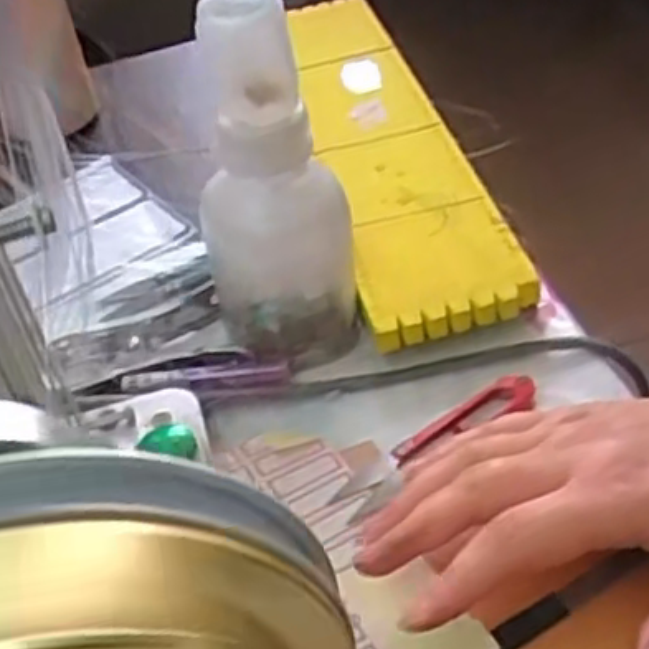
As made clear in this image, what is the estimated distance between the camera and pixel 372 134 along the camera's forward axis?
0.587 meters

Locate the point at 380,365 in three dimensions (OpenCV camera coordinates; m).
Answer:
(0.026, 0.019, 0.480)

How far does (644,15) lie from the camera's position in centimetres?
224.3

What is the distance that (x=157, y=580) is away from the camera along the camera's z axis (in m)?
0.185

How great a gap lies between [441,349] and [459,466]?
0.106 metres

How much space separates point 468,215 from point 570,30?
1.856 metres

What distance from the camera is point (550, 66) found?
2.273 metres

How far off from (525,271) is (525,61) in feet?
6.172

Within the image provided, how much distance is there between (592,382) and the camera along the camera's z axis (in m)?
0.461

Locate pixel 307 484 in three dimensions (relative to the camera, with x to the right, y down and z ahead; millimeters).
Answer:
(-7, 67, 433)

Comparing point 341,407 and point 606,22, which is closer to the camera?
point 341,407

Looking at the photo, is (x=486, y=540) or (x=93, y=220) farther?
(x=93, y=220)

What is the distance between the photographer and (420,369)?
476mm

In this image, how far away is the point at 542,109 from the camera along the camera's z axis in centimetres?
234.3

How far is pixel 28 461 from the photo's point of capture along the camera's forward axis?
18.1cm

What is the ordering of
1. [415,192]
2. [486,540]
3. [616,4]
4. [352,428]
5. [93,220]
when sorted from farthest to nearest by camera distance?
[616,4] → [93,220] → [415,192] → [352,428] → [486,540]

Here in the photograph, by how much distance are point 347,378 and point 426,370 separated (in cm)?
3.6

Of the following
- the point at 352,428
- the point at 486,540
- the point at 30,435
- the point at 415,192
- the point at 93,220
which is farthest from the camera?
the point at 93,220

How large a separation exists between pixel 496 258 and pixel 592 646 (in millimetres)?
196

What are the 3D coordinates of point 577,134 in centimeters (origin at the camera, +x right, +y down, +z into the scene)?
(56.9, -42.8, 236.3)

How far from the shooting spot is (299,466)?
1.450ft

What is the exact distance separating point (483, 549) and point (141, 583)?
18.2 cm

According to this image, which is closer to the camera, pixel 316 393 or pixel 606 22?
pixel 316 393
